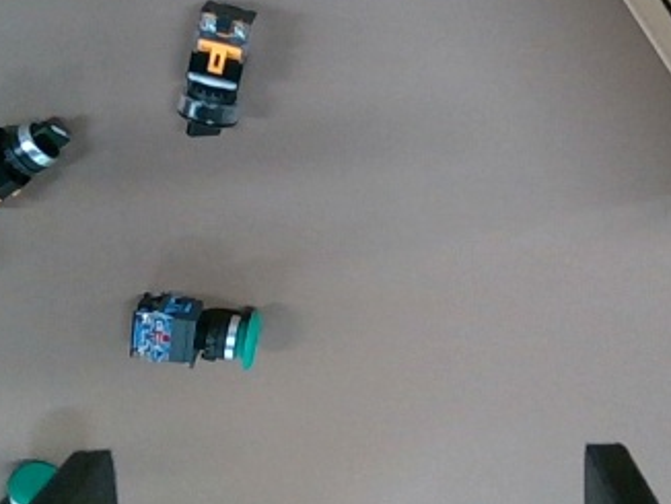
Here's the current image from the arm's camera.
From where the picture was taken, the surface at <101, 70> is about 18.8 in away.
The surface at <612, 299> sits 21.3 in from the camera.
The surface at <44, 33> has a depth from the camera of 18.4 in.
